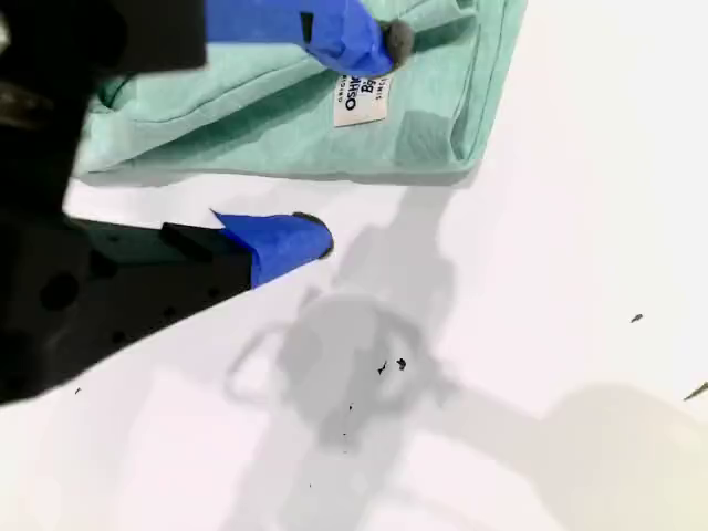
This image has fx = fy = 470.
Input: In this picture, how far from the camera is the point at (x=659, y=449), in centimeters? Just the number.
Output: 10.8
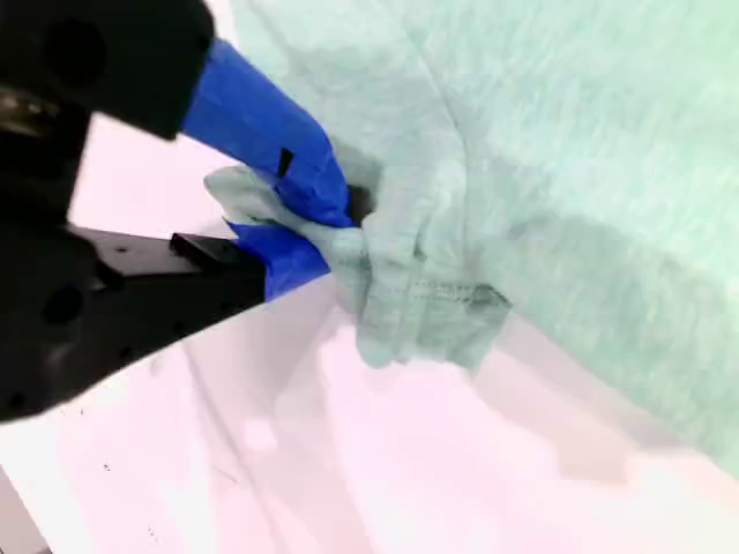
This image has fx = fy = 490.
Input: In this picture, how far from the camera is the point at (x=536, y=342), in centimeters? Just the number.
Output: 9.7
